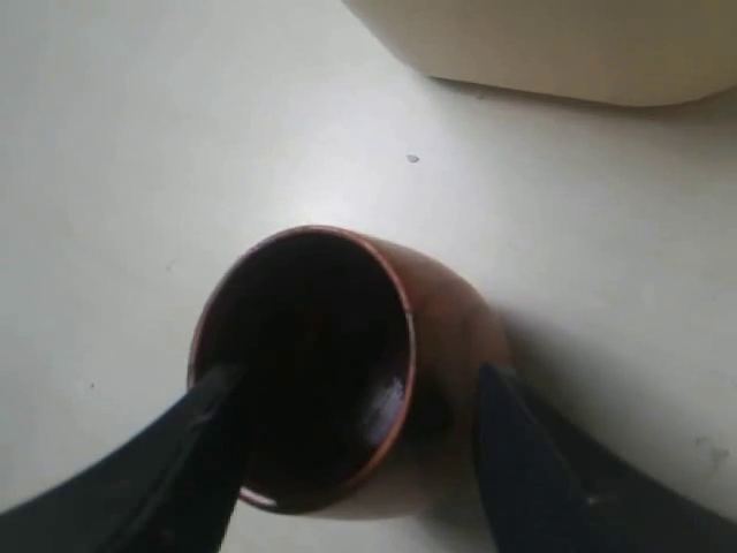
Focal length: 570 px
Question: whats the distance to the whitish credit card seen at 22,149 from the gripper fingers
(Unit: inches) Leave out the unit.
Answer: not in frame

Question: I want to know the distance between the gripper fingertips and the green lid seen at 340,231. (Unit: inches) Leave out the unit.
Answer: no green lid in view

